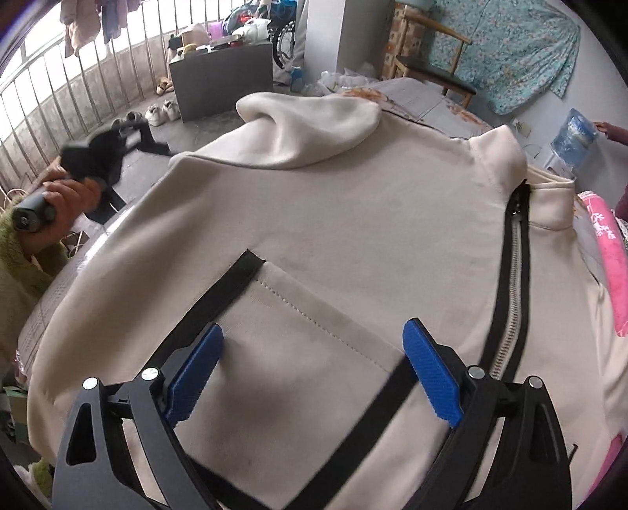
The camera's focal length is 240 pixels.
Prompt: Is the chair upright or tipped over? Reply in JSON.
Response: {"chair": "upright"}

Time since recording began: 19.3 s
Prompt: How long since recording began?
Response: 19.3 s

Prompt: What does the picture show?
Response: A beige garment with black trim and a zip is spread out in front of a gripper with blue-padded jaws, while a hand at the left holds another dark device, in a room with a railing, a chair and a patterned turquoise cloth.

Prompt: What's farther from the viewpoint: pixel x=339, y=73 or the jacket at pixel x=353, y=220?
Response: pixel x=339, y=73

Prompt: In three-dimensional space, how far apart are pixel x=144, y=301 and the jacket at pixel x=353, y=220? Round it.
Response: 14 centimeters

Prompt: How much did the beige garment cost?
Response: Can't tell from the photo.

